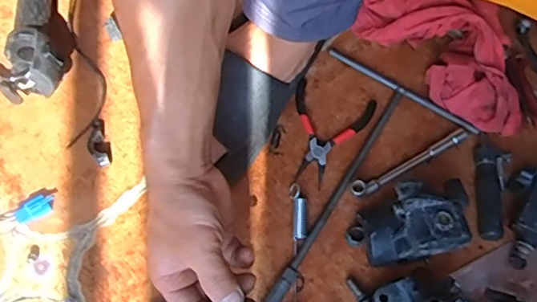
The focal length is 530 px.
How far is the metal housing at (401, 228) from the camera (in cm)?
48.3
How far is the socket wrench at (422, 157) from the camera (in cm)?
53.4
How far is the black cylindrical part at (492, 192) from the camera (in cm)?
53.1
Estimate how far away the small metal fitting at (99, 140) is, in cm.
53.7
